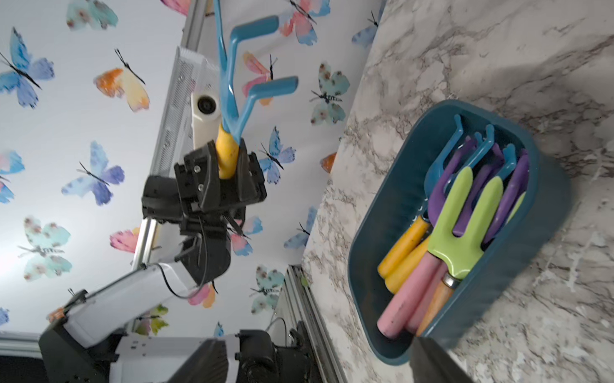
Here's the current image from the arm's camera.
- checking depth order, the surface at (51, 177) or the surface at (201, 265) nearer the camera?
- the surface at (201, 265)
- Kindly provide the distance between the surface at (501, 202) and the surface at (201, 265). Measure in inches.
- 14.3 in
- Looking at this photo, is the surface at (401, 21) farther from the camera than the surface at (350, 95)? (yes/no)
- no
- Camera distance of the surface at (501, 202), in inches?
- 9.7 in
